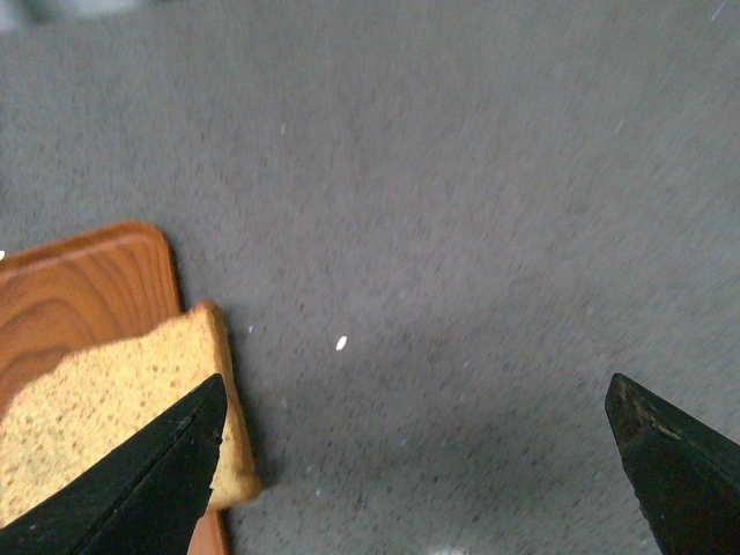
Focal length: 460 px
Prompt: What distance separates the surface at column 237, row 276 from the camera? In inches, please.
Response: 11.5 inches or so.

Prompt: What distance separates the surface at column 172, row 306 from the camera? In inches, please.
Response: 11.3 inches or so.

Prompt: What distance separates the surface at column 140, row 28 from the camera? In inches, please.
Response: 14.1 inches or so.

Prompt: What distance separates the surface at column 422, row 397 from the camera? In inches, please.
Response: 10.1 inches or so.

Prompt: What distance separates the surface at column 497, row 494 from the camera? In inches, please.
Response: 9.4 inches or so.

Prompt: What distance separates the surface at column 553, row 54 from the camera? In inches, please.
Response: 12.3 inches or so.

